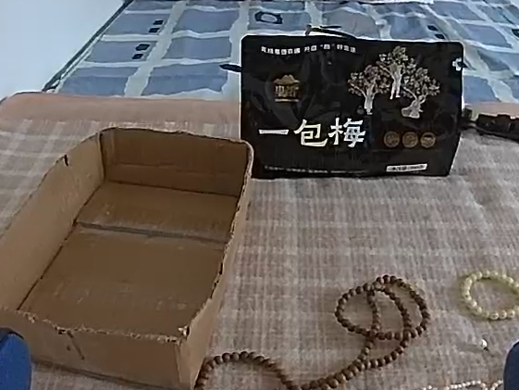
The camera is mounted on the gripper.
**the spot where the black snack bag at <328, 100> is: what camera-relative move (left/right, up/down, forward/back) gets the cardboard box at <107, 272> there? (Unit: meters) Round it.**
0.20 m right; 0.16 m up; 0.11 m forward

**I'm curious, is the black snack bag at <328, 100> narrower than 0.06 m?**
No

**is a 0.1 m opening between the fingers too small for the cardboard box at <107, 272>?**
Yes

